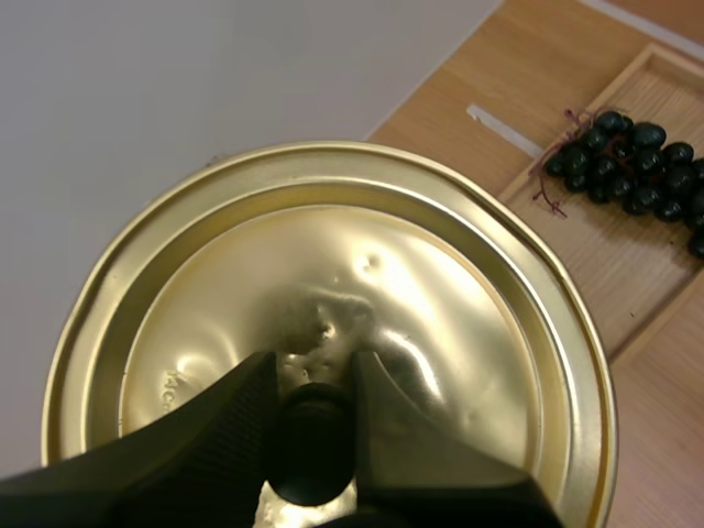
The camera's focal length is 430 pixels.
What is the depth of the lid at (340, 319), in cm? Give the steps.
Actual size: about 15.6 cm
Opposite edges: (84, 288), (602, 351)
Size in the image = sqrt((602 - 84)^2 + (351 - 288)^2) = 522 px
Distance = focal length * actual size / size in the image = 430 * 15.6 / 522 = 12.9 cm
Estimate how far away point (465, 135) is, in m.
0.420
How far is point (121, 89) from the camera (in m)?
0.457
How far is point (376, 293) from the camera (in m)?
0.138
